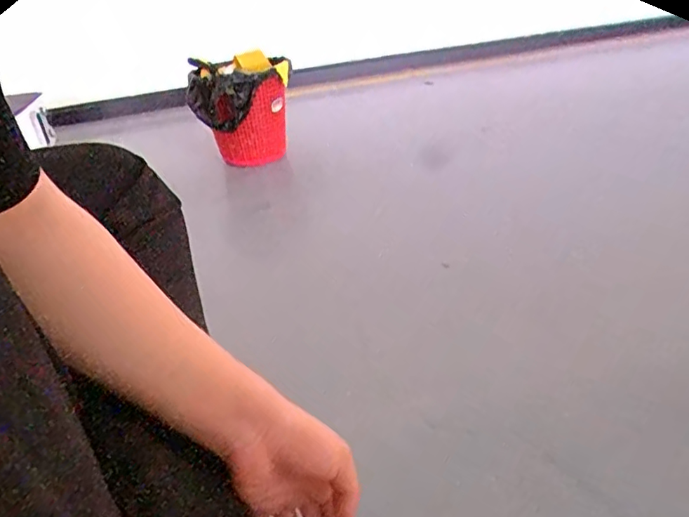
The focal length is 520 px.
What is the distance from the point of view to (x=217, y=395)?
41.7 centimetres

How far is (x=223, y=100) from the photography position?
1341 mm

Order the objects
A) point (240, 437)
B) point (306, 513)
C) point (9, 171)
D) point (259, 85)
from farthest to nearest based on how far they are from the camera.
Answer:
1. point (259, 85)
2. point (306, 513)
3. point (240, 437)
4. point (9, 171)

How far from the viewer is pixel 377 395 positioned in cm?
202.9

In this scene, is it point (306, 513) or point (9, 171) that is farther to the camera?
point (306, 513)

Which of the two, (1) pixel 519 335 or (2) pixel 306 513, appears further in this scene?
(1) pixel 519 335

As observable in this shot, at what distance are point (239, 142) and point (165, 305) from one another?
1091mm

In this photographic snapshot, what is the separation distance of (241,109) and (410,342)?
100.0cm

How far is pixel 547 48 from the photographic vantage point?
1.411 metres

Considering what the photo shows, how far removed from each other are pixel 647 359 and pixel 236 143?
121.5 cm

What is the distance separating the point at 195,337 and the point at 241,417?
75mm

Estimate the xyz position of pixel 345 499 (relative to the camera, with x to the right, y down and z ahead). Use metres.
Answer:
(0.001, 0.194, 0.423)

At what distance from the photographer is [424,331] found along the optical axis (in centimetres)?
183.7

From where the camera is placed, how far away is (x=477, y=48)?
181.9 centimetres

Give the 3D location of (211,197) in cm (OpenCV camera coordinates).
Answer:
(-46.3, -21.4, 182.7)

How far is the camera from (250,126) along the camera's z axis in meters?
1.408

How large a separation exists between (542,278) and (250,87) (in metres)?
0.856

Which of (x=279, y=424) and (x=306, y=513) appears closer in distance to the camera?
(x=279, y=424)

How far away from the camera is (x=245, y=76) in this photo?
1353mm

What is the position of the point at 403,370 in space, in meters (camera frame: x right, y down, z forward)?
(0.214, 0.408, 1.913)

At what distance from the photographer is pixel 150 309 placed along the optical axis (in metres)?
0.429

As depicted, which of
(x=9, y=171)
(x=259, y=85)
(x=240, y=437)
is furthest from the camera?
(x=259, y=85)

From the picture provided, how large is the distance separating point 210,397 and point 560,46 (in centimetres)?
124.2
